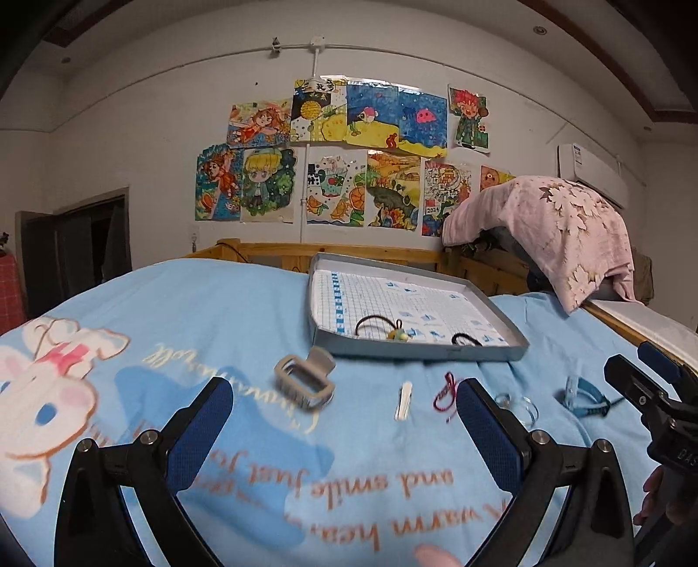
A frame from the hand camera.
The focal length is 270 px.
Operator: What distance separates the spot at pixel (439, 277) from the camera (millimeters)? Number only.
Robot: 560
Operator: What is the direct line distance between the spot at pixel (449, 289) and the spot at pixel (515, 264) (millimeters)? Number only.
Robot: 428
Operator: Depth check: is the spot at pixel (447, 115) in front of the spot at pixel (296, 385) from the camera's point of view?
Robot: No.
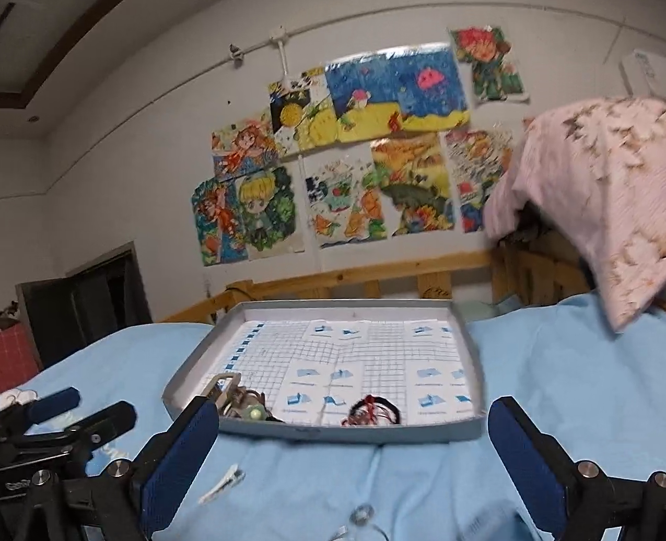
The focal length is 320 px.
Operator: What distance separates the spot at pixel (400, 118) from the camera (millimeters)? Number only.
Robot: 1071
Operator: What is the direct line distance between the spot at pixel (404, 84) and the spot at pixel (274, 179) (millimeters)? Number only.
Robot: 624
Operator: Depth check: is the spot at pixel (132, 208) in front of the spot at pixel (226, 81) from the camera's point of view?
Robot: No.
